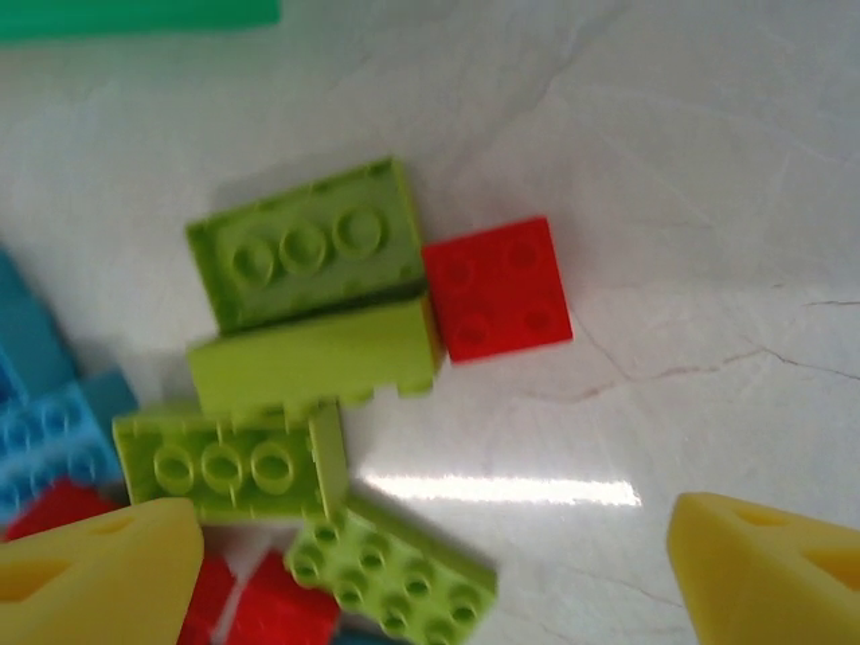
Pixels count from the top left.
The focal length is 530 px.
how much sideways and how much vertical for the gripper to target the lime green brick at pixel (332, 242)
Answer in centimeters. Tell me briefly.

2.7 cm left and 2.9 cm up should do it.

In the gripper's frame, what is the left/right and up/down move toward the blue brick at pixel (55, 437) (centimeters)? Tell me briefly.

Move 11.7 cm left and 3.1 cm down.

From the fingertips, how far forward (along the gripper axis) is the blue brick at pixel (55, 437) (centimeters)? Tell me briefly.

The blue brick at pixel (55, 437): 6.2 cm.

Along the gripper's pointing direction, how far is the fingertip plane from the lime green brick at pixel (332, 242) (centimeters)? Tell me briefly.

Something like 7.1 cm.

